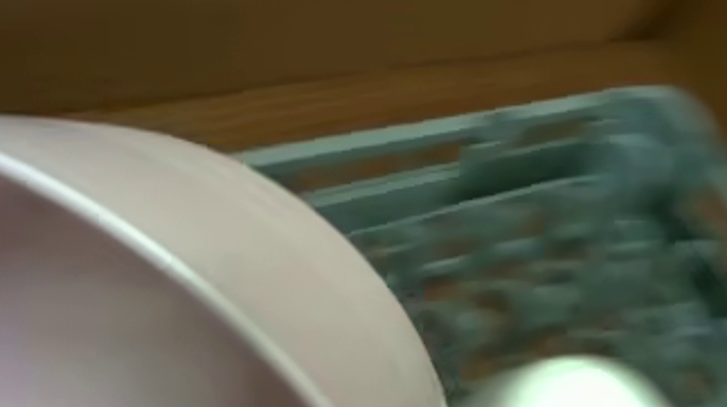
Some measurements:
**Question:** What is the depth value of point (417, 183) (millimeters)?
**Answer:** Estimated at 426 millimeters.

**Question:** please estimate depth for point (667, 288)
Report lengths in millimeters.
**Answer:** That's 470 millimeters.

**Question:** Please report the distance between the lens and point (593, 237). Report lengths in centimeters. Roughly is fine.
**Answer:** Roughly 47 centimeters from the viewpoint.

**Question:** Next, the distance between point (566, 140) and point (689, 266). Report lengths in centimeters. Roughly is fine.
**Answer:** My estimate is 13 centimeters.

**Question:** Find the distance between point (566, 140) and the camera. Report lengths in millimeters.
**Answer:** Around 461 millimeters.

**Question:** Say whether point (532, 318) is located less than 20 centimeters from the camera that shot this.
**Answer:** no

